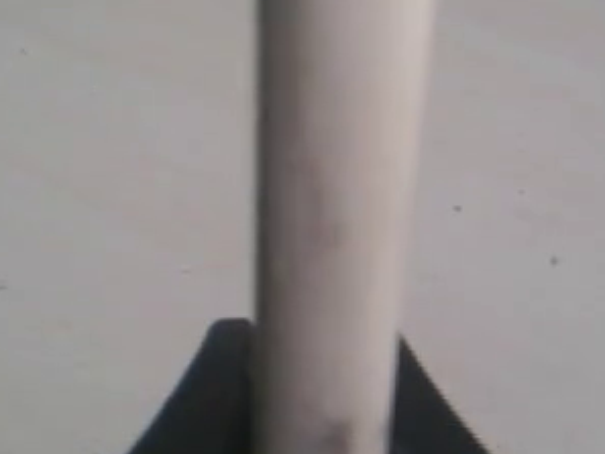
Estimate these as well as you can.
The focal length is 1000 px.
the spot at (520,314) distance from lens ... 31 cm
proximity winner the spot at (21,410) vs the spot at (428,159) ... the spot at (21,410)
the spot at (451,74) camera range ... 41 cm
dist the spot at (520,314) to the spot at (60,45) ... 23 cm
